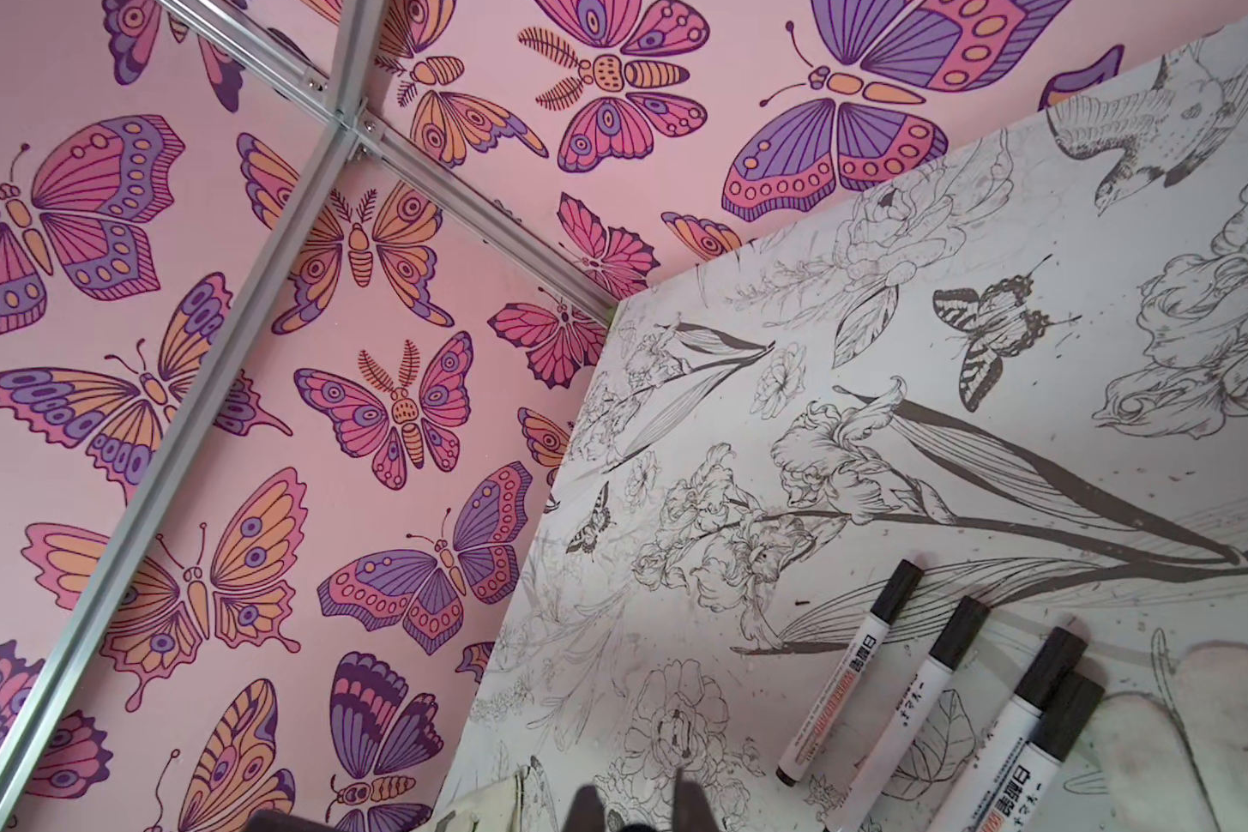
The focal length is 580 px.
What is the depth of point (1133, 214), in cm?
30.5
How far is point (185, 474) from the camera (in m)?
0.612
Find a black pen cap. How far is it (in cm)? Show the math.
Position in the image: (904, 578)
Edge pixels: (880, 618), (913, 564)
Apparent size = sqrt((913 - 880)**2 + (618 - 564)**2) = 63 px
Actual size ~ 3.3 cm
Distance = focal length * actual size / apparent size = 580 * 3.3 / 63 = 30.4 cm
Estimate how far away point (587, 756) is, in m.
0.495
